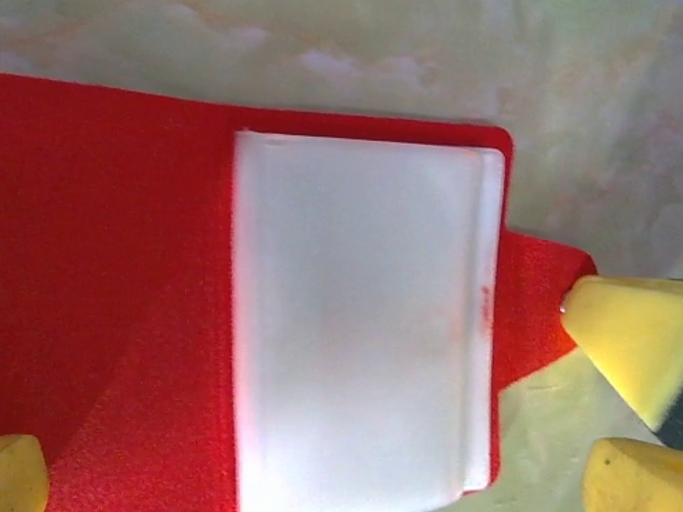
What's the distance to the point at (48, 178) from the camera position (centimeters)? No need to be exact. Answer in a sentence.
Answer: The point at (48, 178) has a depth from the camera of 9 centimetres.
Would you say the point at (113, 181) is behind the point at (414, 22), depth-wise, from the camera's view? Write 1 for yes and 0 for no.
Answer: 0
Pick the farther one: the point at (222, 193) or the point at (487, 60). Answer in a sentence.
Answer: Of the two, the point at (222, 193) and the point at (487, 60), the farther is the point at (487, 60).
Between the point at (450, 199) and the point at (105, 66), which is nearer the lens? Answer in a sentence.
Answer: Of the point at (105, 66) and the point at (450, 199), the shallower in depth is the point at (105, 66).
